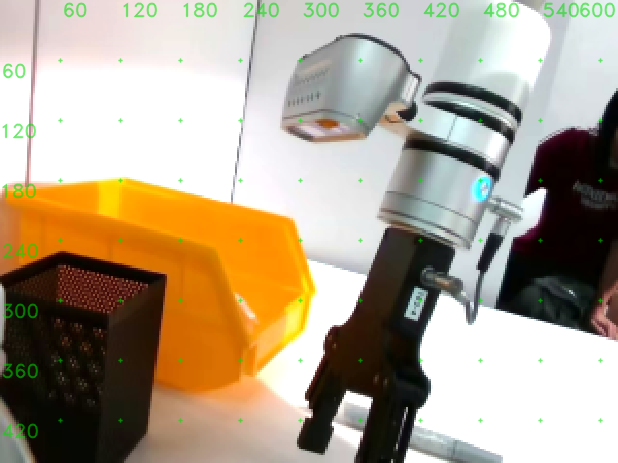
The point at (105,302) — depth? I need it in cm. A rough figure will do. I'd say 37 centimeters.
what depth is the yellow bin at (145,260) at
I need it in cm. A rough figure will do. About 42 centimeters from the camera.
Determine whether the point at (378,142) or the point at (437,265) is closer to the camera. The point at (437,265) is closer.
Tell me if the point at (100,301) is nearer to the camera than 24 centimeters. no
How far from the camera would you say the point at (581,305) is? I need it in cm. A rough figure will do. Somewhere near 171 centimeters.
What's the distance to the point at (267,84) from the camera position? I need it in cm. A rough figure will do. About 82 centimeters from the camera.
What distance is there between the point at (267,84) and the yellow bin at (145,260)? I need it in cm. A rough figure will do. Looks like 47 centimeters.
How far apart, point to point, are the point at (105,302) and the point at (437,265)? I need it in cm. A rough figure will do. 20 centimeters or so.
